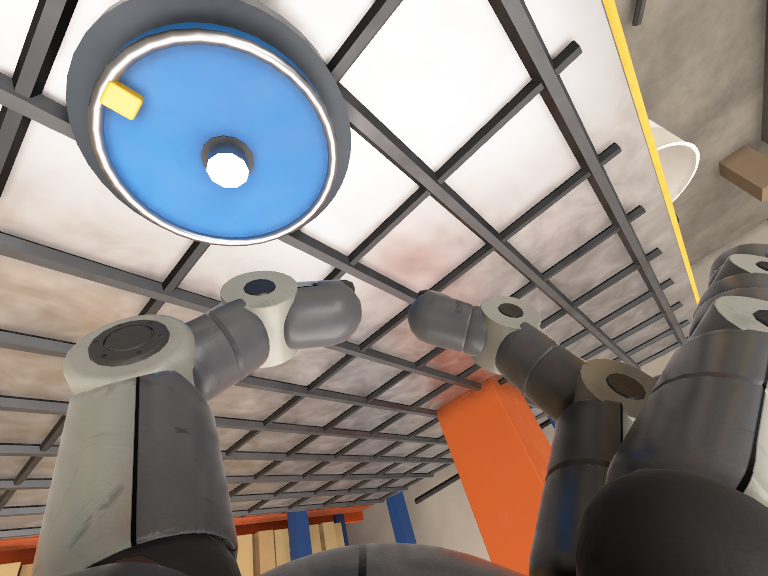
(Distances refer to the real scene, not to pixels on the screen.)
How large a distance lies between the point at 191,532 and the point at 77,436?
0.033 m

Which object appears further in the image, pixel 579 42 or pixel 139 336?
pixel 579 42

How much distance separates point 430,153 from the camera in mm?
347

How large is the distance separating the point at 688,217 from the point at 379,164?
7.494 feet

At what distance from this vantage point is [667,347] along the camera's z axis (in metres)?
0.989

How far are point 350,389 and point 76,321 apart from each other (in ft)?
1.367

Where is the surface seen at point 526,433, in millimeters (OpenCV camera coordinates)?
(299, 305, 766)

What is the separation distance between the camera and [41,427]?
0.504 metres

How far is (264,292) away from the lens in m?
0.123

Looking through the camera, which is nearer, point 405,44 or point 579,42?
point 405,44

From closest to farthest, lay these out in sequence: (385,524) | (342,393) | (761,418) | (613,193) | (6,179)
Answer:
(761,418) → (6,179) → (613,193) → (342,393) → (385,524)

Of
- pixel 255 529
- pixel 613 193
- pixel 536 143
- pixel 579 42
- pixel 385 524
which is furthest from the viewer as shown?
pixel 385 524

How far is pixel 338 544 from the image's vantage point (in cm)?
281.2

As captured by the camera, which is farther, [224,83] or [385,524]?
[385,524]

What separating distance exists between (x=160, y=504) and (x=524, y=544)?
78.8 centimetres

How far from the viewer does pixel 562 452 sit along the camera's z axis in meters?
0.087

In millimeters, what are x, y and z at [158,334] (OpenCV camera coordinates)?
(-60, 12, 96)

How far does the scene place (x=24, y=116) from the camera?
0.774 feet

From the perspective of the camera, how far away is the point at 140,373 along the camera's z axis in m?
0.087

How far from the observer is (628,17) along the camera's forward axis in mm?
1066

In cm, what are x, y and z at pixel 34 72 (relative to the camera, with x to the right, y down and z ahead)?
(-21.1, -13.0, 22.0)

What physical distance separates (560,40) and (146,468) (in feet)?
1.255

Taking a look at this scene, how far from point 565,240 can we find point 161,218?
0.480 meters
